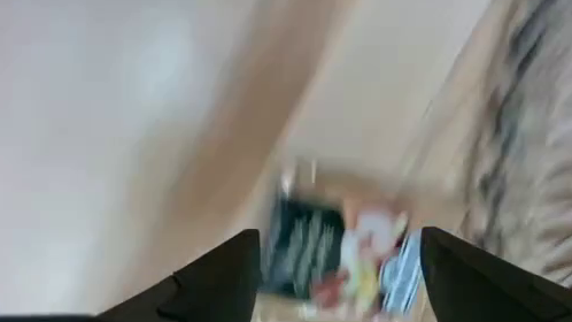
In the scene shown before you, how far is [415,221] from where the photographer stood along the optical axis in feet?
0.447

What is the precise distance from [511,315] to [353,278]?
0.256 ft

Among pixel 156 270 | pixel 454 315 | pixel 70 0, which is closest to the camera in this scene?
pixel 454 315

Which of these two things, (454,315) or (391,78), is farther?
(391,78)

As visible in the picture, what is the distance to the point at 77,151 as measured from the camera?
0.398ft

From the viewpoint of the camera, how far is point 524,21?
12.3 centimetres

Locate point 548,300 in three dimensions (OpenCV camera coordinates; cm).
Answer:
(4.5, 2.4, 5.9)

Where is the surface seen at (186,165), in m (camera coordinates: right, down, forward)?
(-0.033, 0.001, 0.125)

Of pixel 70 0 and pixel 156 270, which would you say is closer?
pixel 70 0

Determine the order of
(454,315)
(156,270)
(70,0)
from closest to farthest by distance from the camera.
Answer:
(454,315)
(70,0)
(156,270)

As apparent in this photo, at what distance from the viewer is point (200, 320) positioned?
0.208 feet

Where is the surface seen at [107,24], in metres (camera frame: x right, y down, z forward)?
(-0.052, -0.040, 0.114)

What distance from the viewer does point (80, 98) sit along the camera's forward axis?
0.387 ft

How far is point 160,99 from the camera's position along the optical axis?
0.394 ft

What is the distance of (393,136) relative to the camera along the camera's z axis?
12.9 centimetres

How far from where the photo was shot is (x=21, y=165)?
121 millimetres

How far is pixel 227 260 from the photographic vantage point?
0.083 m

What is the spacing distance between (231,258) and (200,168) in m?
0.048

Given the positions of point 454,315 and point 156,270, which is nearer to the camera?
point 454,315

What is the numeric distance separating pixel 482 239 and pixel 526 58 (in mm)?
69

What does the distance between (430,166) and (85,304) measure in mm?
133

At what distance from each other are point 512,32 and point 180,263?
140 mm

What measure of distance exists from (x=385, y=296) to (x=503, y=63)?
3.75 inches
